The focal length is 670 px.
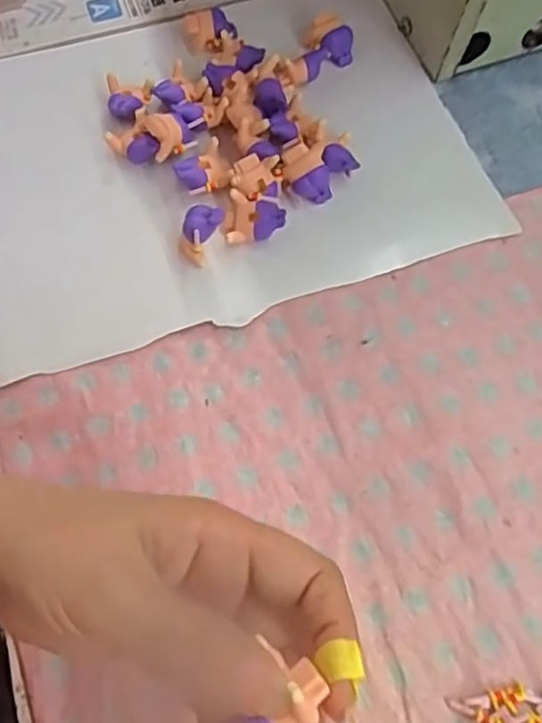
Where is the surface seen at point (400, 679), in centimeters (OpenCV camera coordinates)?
(4.8, 12.1, 28.0)

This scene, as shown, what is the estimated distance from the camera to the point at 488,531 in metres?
0.304

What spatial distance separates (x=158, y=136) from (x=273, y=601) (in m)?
0.235

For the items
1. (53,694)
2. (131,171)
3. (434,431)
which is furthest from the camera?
(131,171)

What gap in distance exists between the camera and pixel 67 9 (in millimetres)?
406

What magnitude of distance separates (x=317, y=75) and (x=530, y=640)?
0.298 metres

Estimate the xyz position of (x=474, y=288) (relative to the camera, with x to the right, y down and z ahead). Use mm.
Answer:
(100, -38, 345)

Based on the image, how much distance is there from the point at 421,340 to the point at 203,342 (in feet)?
0.340

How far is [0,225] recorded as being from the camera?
1.118 feet

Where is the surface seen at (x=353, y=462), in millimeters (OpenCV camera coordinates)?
(35, 43, 311)

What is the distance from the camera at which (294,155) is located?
13.40 inches

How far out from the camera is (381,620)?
289mm

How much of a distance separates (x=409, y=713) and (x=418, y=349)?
0.150m

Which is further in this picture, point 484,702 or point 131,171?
point 131,171

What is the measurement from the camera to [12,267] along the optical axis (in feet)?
1.084

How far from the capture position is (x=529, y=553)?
11.92 inches

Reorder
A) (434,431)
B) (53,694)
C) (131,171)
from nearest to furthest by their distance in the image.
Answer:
(53,694) → (434,431) → (131,171)

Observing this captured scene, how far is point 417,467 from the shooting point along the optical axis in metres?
0.311

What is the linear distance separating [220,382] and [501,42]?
259 millimetres

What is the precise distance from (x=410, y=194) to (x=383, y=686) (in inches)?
9.13

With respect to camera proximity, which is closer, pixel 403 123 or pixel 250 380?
pixel 250 380

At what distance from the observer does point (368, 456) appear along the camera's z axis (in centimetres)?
31.1

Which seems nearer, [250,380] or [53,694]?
[53,694]
